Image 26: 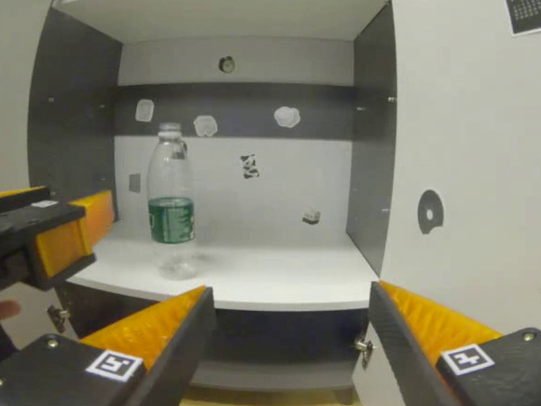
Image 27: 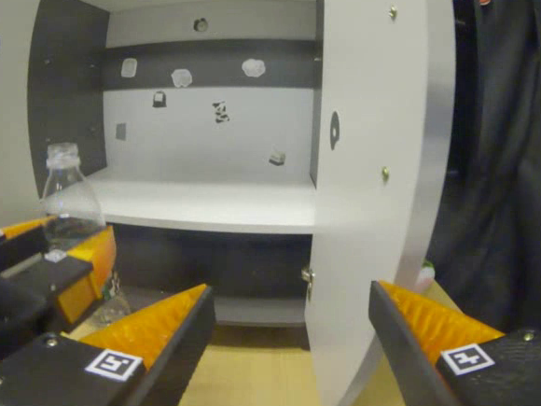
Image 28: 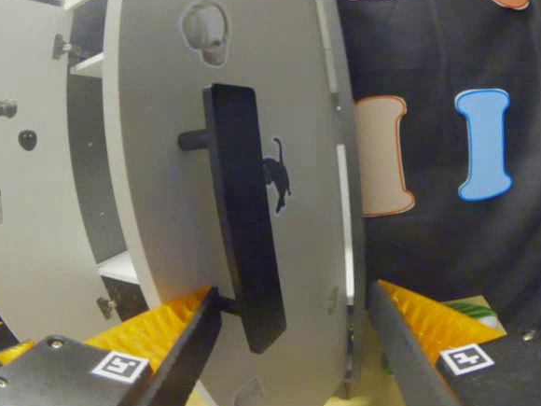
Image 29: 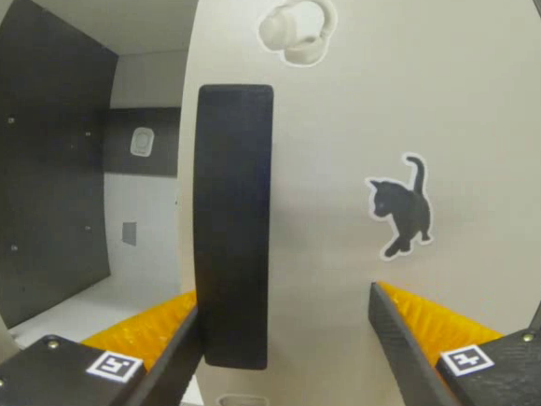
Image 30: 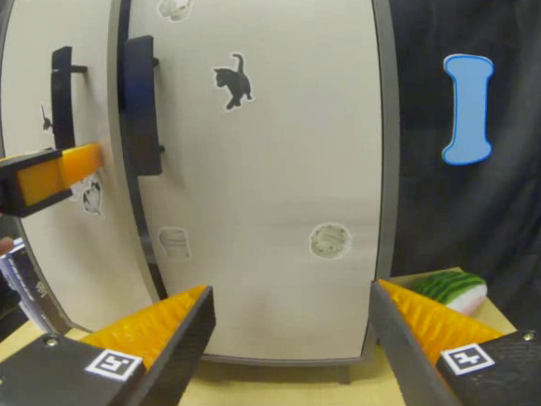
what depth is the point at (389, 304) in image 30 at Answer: 4.9 in
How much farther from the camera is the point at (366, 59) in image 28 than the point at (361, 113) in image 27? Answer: 13.9 in
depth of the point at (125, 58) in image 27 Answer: 21.1 in
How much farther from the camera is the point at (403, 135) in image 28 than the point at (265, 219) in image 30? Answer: 10.7 in
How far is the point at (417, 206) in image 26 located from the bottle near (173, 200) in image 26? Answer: 11.2 in
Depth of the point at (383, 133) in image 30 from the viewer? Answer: 9.8 in
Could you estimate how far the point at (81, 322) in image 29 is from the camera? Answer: 11.1 in
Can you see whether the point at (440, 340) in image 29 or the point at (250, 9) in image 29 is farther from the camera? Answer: the point at (250, 9) in image 29
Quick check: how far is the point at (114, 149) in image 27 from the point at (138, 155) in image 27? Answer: 2.6 in
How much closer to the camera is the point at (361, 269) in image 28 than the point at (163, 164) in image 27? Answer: 11.9 in
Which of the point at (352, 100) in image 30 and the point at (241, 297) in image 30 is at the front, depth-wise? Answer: the point at (352, 100) in image 30
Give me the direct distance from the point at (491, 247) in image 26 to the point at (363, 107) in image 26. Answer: 15.2 in
